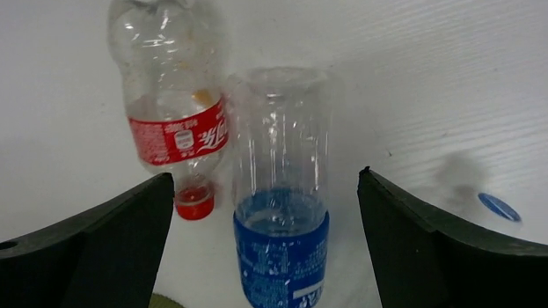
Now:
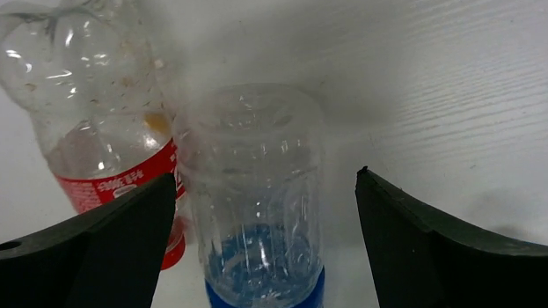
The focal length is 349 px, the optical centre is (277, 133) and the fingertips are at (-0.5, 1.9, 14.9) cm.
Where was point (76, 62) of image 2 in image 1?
[167, 35]
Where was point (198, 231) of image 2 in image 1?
[230, 189]
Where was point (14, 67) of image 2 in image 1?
[126, 34]
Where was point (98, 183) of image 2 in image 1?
[166, 125]
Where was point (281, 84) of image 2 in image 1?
[304, 65]
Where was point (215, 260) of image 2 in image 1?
[245, 208]
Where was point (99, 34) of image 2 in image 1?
[183, 18]
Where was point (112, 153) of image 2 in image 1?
[177, 105]
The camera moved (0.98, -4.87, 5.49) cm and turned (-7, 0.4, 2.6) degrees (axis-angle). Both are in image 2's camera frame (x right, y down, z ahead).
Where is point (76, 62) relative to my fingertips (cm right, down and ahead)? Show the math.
Match in image 1: (167, 35)
Lens distortion: small
Corrected for the turn = (167, 35) rotated by (7, -0.4, -2.6) degrees = (154, -8)
Disparity in x = 154 - 76 = 78 px
Pixels from centre = 154 - 277 = -123 px
Depth = (focal length * move right - pixels from centre * move ahead) / disparity = (349 * 0.98 - (-123) * 5.49) / 78 = (342.02 - (-675.27)) / 78 = 1017.29 / 78 = 13.0 cm
Right of the camera = (x - centre x) * depth / focal length = (76 - 277) * 13.0 / 349 = -7.5 cm
Down from the camera = (y - centre y) * depth / focal length = (62 - 133) * 13.0 / 349 = -2.6 cm
Offset = (right, down, depth) - fingertips = (-7.5, -2.6, 13.0) - (-0.5, 1.9, 14.9) = (-7.0, -4.5, -1.9) cm
Would the fingertips close on that exact spot? no
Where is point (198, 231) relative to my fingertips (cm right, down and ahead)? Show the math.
Match in image 1: (230, 189)
Lens distortion: small
Corrected for the turn = (230, 189) rotated by (7, -0.4, -2.6) degrees = (230, 148)
Disparity in y = 148 - 231 = -83 px
Pixels from centre = 148 - 133 = 15 px
Depth = (focal length * move down - pixels from centre * move ahead) / disparity = (349 * (-4.87) - 15 * 5.49) / (-83) = (-1699.63 - 82.35) / (-83) = -1781.98 / (-83) = 21.5 cm
Right of the camera = (x - centre x) * depth / focal length = (198 - 277) * 21.5 / 349 = -4.9 cm
Down from the camera = (y - centre y) * depth / focal length = (231 - 133) * 21.5 / 349 = 6.0 cm
Offset = (right, down, depth) - fingertips = (-4.9, 6.0, 21.5) - (-0.5, 1.9, 14.9) = (-4.4, 4.1, 6.6) cm
Would the fingertips close on that exact spot? no
